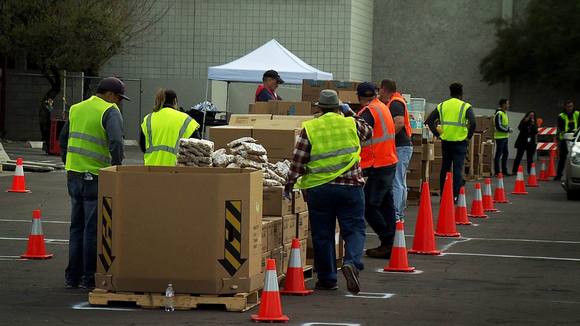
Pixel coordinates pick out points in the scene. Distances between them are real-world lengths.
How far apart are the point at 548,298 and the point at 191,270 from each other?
12.2 ft

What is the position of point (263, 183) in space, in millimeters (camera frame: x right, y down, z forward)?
(-252, 200, 15844)

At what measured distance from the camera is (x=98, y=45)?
53437 mm

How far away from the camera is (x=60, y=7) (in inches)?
2041

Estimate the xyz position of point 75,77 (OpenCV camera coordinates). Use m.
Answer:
(-7.03, -2.82, 54.56)

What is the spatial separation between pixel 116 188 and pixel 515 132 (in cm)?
5162

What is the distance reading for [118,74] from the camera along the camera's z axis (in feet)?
206

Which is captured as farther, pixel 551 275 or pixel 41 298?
pixel 551 275

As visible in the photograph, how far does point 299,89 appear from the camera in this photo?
60.8 metres

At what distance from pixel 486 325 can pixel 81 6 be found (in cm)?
4062

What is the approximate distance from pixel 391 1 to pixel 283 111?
143ft

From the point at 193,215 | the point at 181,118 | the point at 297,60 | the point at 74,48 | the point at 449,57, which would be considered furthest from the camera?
the point at 449,57

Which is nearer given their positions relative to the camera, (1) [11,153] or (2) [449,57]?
(1) [11,153]

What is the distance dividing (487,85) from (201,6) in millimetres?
13582

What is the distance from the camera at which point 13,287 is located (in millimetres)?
15492

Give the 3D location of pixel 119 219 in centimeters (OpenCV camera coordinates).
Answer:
(-139, 46, 1355)

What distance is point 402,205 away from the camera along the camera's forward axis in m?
23.2

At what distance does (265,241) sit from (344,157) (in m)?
1.21

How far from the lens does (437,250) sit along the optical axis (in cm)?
2097

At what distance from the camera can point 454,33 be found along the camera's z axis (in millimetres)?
67500

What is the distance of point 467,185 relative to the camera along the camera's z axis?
41.3 meters

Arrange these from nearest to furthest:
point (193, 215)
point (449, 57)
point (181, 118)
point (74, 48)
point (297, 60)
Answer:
point (193, 215)
point (181, 118)
point (297, 60)
point (74, 48)
point (449, 57)

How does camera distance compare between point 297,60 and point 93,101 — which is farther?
point 297,60
